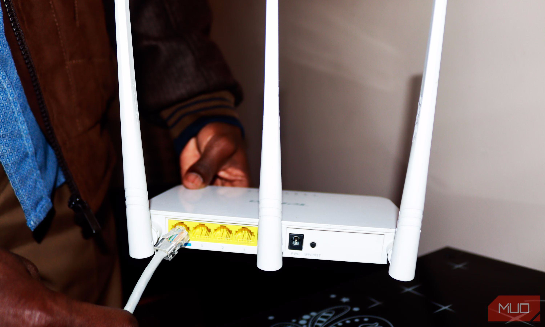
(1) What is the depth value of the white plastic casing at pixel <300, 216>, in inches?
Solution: around 7.6 inches
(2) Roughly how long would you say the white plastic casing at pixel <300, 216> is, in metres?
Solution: around 0.127 metres
